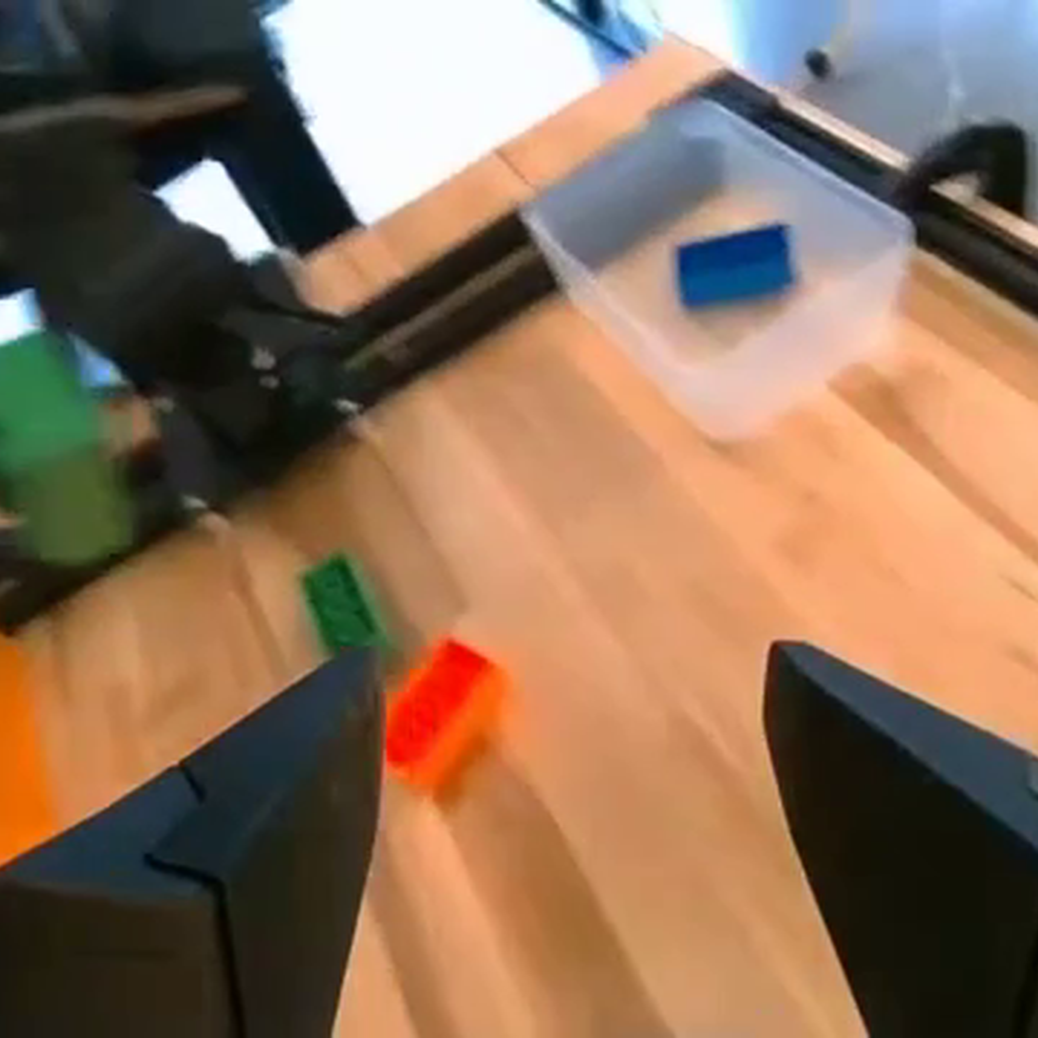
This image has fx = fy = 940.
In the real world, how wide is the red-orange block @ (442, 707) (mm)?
41mm
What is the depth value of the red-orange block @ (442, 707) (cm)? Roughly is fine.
41cm
